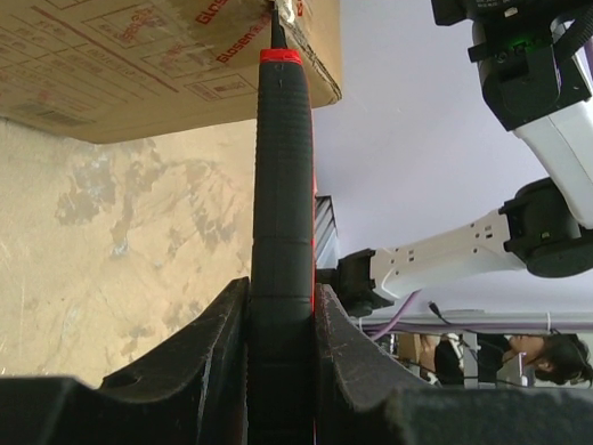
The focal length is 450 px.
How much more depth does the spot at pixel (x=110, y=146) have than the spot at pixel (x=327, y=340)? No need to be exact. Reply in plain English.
Just about 25 cm.
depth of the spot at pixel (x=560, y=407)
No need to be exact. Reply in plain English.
Maybe 3 cm.
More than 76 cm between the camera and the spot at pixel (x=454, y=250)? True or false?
false
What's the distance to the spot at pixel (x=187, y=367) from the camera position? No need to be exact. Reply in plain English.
It's 8 cm away.
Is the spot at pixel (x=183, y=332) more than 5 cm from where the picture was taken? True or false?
true
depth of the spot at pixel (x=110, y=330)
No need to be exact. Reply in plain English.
Roughly 33 cm from the viewpoint.
